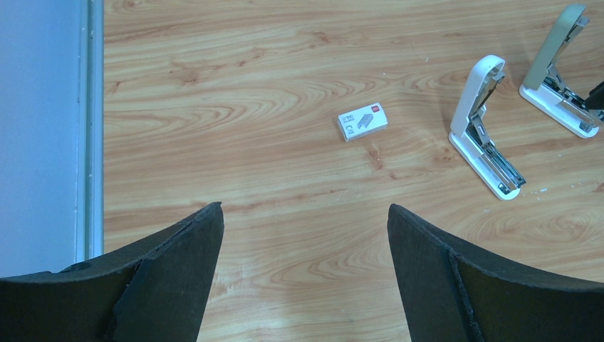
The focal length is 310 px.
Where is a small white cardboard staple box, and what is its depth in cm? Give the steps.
Position in the image: (361, 121)
Edge pixels: (340, 129), (384, 114)
Size in pixels = √((384 - 340)² + (129 - 114)²) = 46 px
Real size ≈ 5.7 cm
Distance from the camera = focal length × real size / size in pixels = 310 × 5.7 / 46 = 38.4 cm
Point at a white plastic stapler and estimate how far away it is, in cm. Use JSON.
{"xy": [472, 142], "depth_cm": 35.6}
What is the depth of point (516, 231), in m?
0.358
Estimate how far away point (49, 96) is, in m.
0.360
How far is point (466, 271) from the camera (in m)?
0.078
